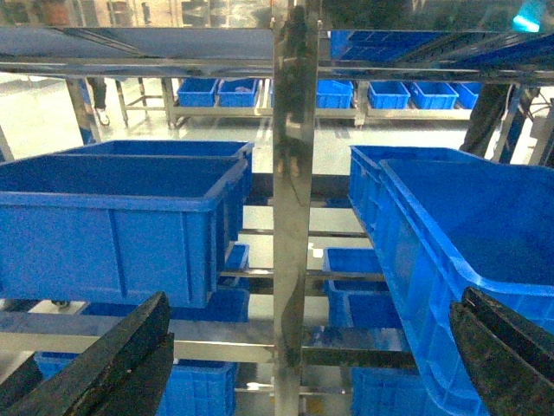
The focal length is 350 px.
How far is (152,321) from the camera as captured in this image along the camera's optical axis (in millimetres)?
87

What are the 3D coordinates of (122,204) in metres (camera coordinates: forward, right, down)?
(0.450, -0.209, -0.015)

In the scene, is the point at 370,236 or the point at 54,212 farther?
the point at 370,236

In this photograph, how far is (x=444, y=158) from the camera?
1.090 metres

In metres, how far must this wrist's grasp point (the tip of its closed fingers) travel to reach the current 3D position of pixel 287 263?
0.293

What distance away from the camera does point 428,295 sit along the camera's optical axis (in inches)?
15.49

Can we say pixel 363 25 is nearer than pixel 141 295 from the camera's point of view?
Yes

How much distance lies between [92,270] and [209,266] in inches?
6.51

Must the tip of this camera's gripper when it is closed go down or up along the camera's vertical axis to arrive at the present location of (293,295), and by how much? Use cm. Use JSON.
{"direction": "down", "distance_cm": 7.2}

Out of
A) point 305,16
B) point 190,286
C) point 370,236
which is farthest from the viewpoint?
point 370,236

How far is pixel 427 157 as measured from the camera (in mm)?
1094

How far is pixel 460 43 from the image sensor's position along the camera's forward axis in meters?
0.415

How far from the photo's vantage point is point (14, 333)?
18.96 inches

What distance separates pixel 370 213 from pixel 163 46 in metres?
0.524

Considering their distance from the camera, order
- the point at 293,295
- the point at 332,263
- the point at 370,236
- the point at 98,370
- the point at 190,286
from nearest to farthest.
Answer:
1. the point at 98,370
2. the point at 293,295
3. the point at 190,286
4. the point at 370,236
5. the point at 332,263

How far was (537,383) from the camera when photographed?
73mm

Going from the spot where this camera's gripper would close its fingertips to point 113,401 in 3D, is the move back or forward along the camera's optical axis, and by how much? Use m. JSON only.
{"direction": "back", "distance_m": 0.028}

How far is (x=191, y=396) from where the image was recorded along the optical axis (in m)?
0.735

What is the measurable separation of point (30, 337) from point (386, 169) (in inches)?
23.91

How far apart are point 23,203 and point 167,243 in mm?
192

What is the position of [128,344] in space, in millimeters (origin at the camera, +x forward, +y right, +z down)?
(76, -34, 28)

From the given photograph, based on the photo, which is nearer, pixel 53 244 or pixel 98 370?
pixel 98 370

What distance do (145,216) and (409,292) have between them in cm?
36.3

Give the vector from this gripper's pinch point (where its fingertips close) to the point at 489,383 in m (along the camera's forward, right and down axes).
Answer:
(-0.012, 0.043, 0.019)

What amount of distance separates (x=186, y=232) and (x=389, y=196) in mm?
343

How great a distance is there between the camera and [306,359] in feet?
1.570

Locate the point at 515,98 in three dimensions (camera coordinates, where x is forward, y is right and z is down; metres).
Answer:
(0.993, 0.657, -0.338)
